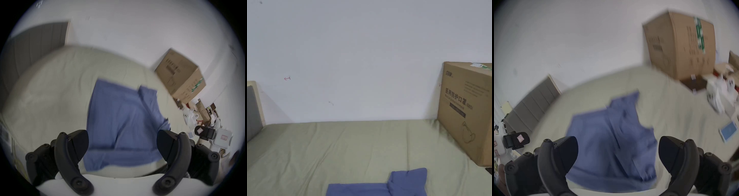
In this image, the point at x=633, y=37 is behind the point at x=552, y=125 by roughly 29.0 centimeters.
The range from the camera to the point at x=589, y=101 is 65.3 centimeters.
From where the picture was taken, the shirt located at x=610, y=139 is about 34.0 centimeters away.
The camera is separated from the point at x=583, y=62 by 102.0 centimeters.
